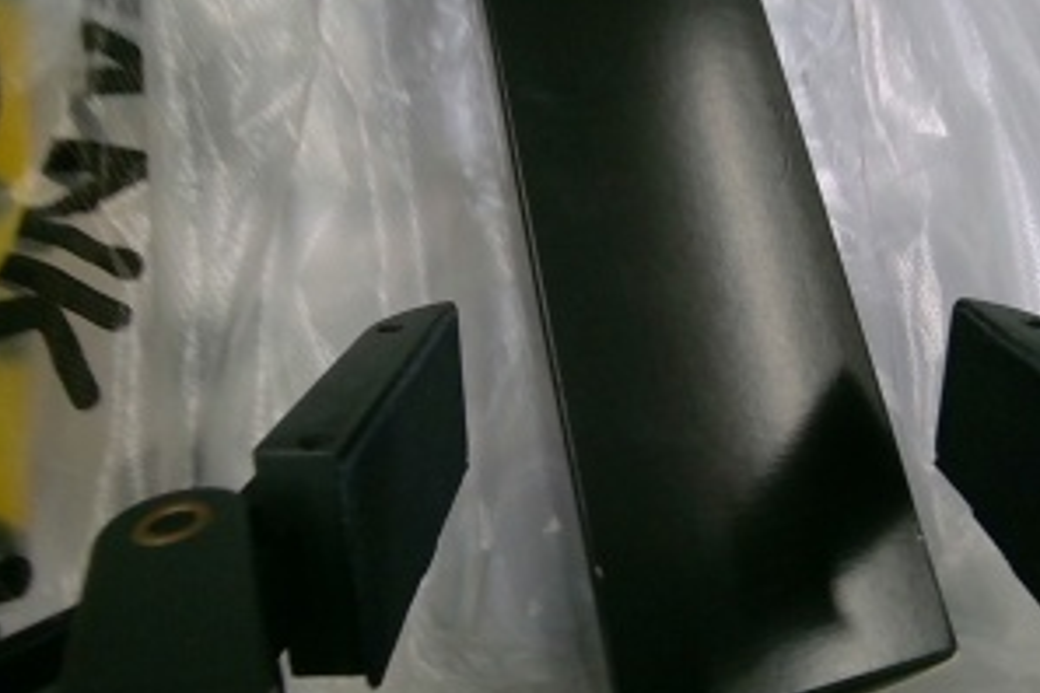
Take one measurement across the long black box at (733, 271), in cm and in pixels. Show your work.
Physical size ≈ 4.7 cm
Edges: (545, 312), (836, 250)
Size in pixels = √((836 − 545)² + (312 − 250)²) = 298 px
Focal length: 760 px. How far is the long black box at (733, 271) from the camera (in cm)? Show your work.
Depth = focal length × physical size ÷ size in pixels = 760 × 4.7 ÷ 298 = 12.0 cm
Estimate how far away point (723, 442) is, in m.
0.110
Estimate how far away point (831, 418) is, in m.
0.114
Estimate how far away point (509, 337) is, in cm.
15.0
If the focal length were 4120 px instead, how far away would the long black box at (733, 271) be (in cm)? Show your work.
Depth = focal length × physical size ÷ size in pixels = 4120 × 4.7 ÷ 298 = 65.0 cm
